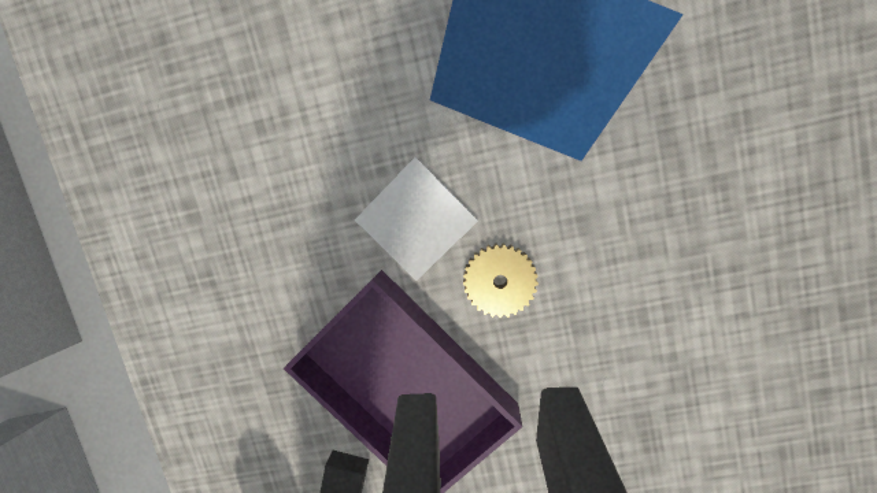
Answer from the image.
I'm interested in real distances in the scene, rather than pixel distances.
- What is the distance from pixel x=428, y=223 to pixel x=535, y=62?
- 12cm
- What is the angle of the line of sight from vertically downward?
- 11°
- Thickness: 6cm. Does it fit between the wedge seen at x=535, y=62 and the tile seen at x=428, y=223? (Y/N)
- N
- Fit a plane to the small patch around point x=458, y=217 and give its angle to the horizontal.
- 1°
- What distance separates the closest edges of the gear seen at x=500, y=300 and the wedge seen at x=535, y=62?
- 7cm
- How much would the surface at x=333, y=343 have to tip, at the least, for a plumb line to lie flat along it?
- 90°
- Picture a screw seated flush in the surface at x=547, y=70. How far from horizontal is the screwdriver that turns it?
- 44°
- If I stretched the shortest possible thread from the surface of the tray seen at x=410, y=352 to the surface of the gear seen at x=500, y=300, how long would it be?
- 3cm
